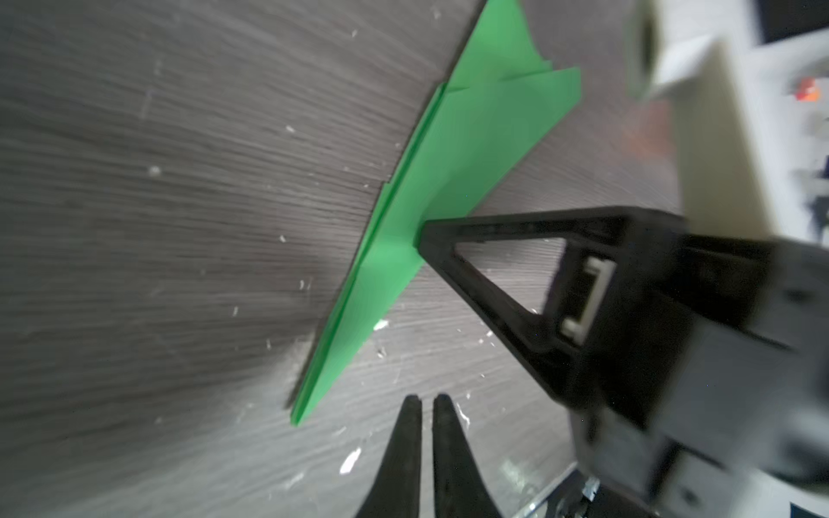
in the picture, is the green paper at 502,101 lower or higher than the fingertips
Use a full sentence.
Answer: The green paper at 502,101 is higher in the picture.
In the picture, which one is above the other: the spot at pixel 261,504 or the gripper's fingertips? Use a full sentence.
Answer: In the picture, the gripper's fingertips are above the spot at pixel 261,504.
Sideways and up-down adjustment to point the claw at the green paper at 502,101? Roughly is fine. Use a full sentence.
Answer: For the TCP to aim directly at the green paper at 502,101, the required in-plane correction is 0.04m right and 0.08m up.
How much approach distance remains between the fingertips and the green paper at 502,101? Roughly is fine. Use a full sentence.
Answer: Projected onto the approach axis, the distance from the fingertips to the green paper at 502,101 comes to 0.11m.
